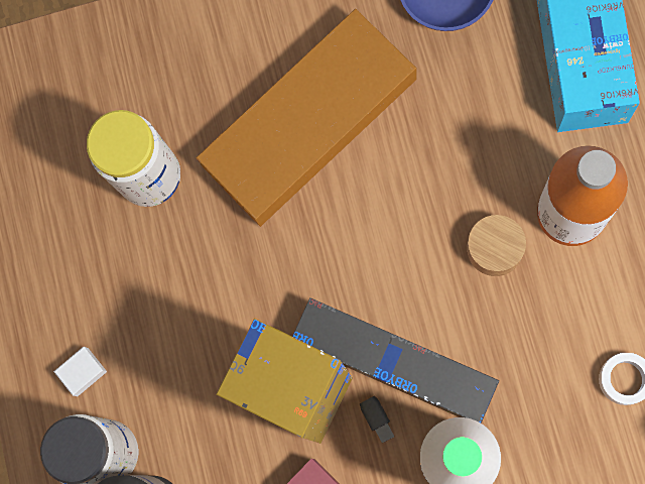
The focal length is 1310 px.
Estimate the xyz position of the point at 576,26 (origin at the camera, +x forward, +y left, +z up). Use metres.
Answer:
(1.222, -0.236, 0.199)

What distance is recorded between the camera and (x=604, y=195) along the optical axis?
1.107m

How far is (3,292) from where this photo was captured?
4.233 ft

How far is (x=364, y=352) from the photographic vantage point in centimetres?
121.3

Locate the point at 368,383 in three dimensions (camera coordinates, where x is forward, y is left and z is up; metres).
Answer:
(1.248, -0.044, -0.135)

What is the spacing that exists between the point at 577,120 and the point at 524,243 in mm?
127

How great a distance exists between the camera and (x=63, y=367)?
1253 mm

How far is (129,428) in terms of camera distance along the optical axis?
1.258 meters

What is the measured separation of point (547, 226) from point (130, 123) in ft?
1.303

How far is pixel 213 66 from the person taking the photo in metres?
1.315

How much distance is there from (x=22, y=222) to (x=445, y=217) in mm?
420

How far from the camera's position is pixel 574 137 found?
4.183 feet

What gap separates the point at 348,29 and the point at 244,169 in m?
0.170

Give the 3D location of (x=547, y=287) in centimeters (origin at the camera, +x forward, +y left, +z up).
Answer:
(125.2, -21.4, -4.4)

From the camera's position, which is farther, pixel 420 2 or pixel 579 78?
pixel 420 2

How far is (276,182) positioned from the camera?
1.249m

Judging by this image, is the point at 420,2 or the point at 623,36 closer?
the point at 623,36

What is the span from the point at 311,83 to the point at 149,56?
17.8 centimetres

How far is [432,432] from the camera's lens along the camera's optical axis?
1.086 metres

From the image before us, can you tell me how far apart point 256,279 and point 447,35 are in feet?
1.009
